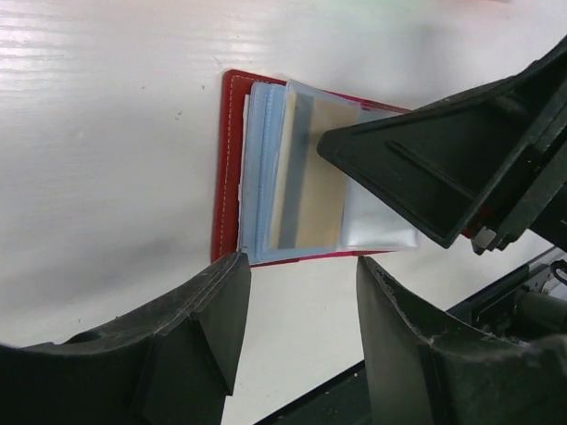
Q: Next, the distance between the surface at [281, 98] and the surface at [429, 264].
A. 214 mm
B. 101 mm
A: A. 214 mm
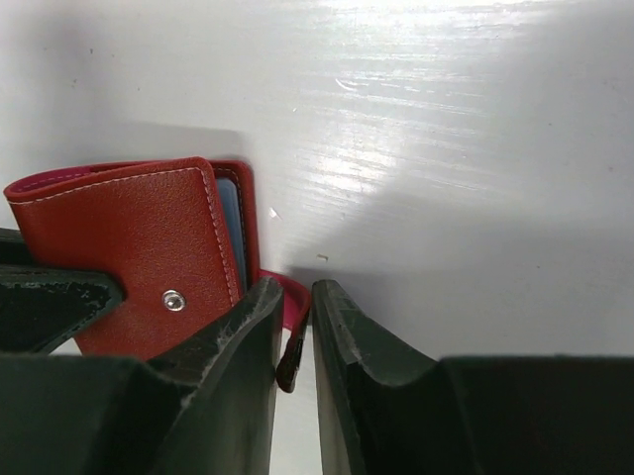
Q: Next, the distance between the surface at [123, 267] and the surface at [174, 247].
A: 21 mm
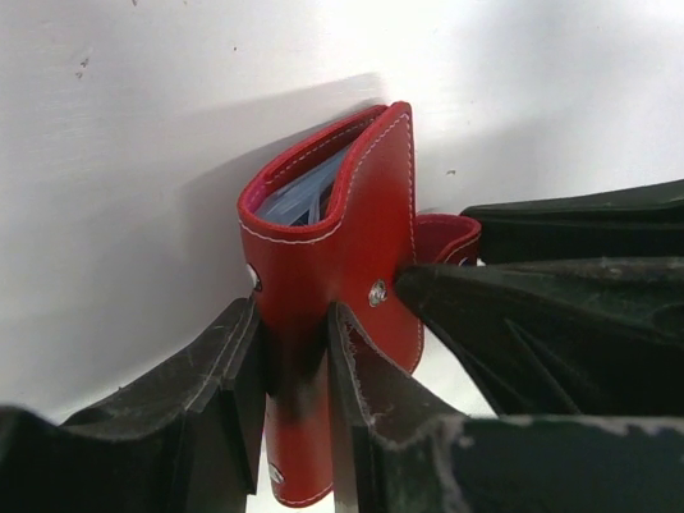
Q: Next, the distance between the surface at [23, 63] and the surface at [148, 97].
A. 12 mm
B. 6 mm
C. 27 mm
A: C. 27 mm
